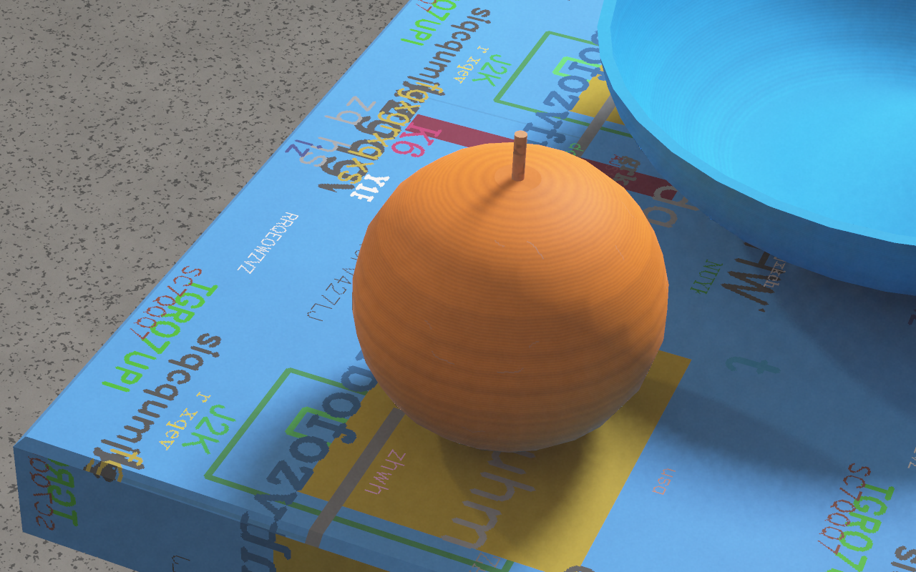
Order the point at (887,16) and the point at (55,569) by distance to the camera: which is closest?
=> the point at (887,16)
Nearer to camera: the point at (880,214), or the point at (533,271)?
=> the point at (533,271)
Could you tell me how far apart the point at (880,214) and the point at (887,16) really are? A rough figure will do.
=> roughly 0.08 m
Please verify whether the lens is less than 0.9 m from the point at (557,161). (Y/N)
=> Y
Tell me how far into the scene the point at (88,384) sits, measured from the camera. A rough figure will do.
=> roughly 0.47 m
